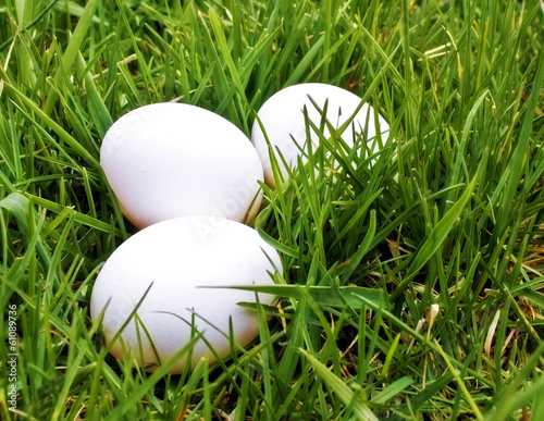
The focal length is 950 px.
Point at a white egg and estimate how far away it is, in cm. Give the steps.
Position in the image: (184, 288)
Edge pixels: (95, 319), (275, 254)
Size in pixels = sqrt((275 - 95)^2 + (319 - 254)^2) = 191 px
Real size: about 5.5 cm
Depth = focal length * real size / size in pixels = 950 * 5.5 / 191 = 27.4 cm
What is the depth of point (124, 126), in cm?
30.5
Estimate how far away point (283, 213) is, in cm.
29.5
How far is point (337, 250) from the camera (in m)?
0.306
